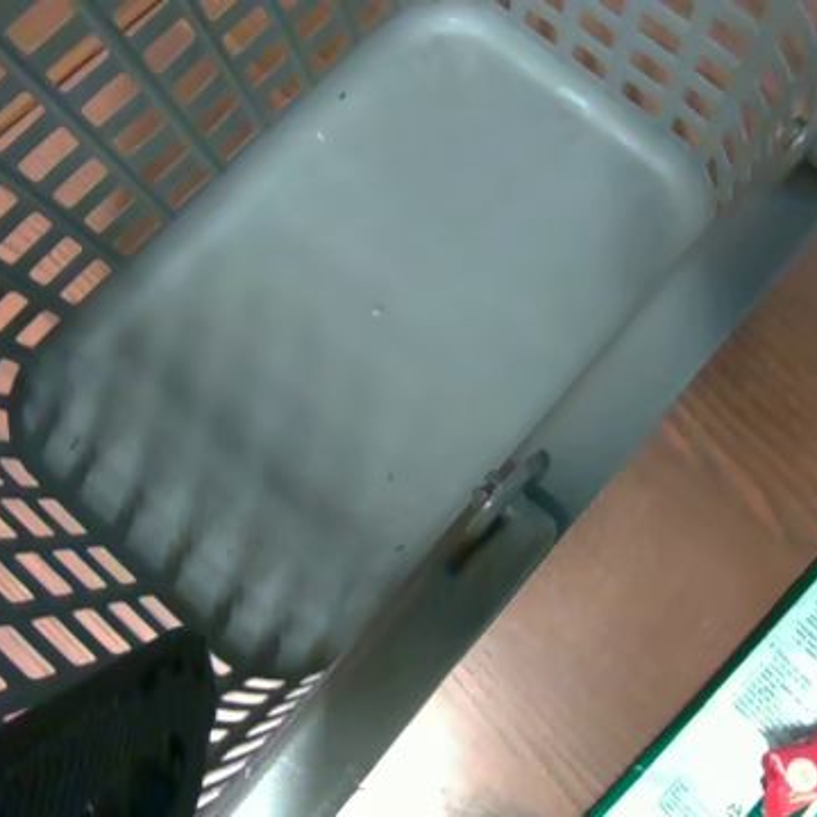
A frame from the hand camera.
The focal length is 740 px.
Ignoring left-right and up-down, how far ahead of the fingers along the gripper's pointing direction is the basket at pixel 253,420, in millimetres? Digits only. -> 292
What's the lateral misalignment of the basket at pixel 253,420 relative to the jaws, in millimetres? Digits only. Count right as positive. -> -149
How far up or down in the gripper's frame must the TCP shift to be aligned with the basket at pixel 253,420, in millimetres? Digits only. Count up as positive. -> -112
